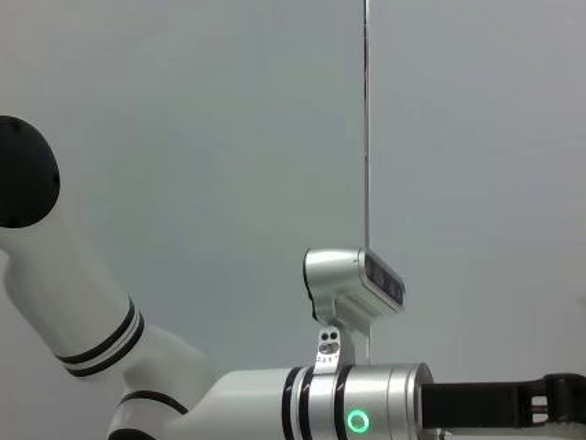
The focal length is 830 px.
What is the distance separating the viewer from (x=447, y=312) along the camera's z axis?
2.669 feet

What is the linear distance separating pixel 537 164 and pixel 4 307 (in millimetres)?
525

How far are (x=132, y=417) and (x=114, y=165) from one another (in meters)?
0.326

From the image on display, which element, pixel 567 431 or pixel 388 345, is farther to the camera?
pixel 388 345

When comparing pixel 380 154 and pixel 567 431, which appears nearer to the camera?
pixel 567 431

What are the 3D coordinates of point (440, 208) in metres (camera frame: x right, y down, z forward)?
(0.142, -0.011, 0.804)

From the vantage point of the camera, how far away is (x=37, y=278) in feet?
1.541

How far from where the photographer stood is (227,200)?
801mm

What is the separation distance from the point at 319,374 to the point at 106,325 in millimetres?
137

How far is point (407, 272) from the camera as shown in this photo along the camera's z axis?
809mm

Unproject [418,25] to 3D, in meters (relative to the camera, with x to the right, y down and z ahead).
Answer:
(0.117, -0.181, 0.787)

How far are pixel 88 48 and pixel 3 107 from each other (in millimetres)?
99

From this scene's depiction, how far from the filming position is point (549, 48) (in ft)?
2.601

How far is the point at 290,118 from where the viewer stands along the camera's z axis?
0.794 meters

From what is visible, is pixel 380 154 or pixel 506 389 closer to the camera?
pixel 506 389

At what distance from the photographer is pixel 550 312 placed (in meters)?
0.816

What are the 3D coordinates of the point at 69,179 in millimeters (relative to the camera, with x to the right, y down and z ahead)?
(-215, -39, 797)

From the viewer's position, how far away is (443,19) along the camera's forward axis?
787mm

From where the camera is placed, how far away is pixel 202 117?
0.794 meters

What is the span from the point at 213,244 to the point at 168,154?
96mm

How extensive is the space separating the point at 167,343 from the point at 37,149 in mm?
160
